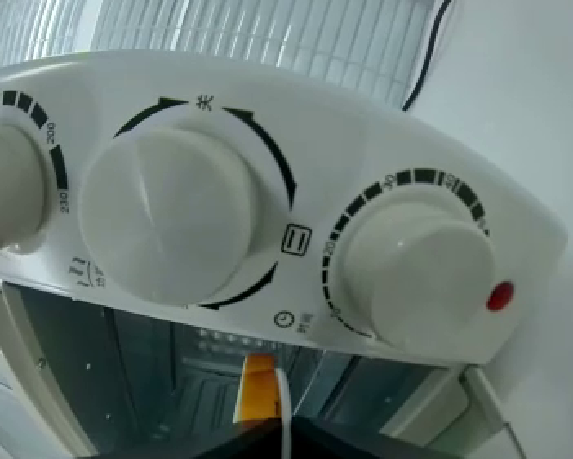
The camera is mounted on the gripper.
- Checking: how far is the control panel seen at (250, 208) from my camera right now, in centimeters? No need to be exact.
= 5
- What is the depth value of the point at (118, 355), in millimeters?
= 165
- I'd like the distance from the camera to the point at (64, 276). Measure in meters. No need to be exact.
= 0.06
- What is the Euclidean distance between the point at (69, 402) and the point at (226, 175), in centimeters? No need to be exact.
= 19
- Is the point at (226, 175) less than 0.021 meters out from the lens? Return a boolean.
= false
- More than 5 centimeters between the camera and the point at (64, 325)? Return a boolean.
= true
